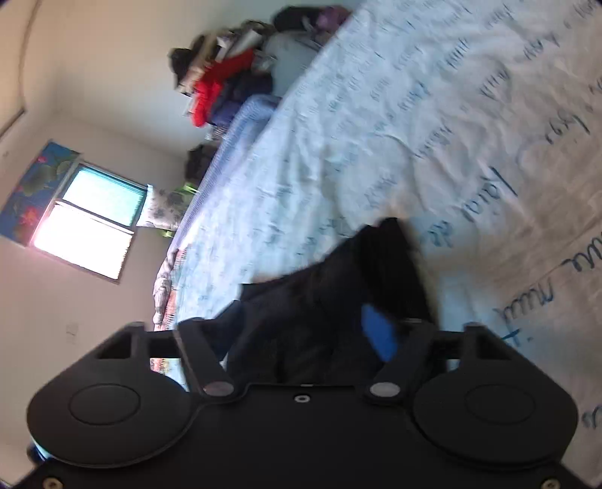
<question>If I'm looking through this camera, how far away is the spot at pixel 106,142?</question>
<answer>I'd say 2.46 metres.</answer>
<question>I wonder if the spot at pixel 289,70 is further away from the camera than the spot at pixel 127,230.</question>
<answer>No.</answer>
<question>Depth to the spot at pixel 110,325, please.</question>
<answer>The camera is 1.95 metres from the spot at pixel 110,325.</answer>
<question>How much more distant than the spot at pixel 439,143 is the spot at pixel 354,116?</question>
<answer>My estimate is 0.11 metres.</answer>
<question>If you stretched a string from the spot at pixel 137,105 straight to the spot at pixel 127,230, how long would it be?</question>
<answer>Estimated: 1.35 metres.</answer>
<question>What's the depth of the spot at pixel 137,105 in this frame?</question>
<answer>It's 2.33 metres away.</answer>
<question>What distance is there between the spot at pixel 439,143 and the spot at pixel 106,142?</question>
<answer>The distance is about 3.49 metres.</answer>
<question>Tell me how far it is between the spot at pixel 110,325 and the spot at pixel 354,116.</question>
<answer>They're about 2.56 metres apart.</answer>
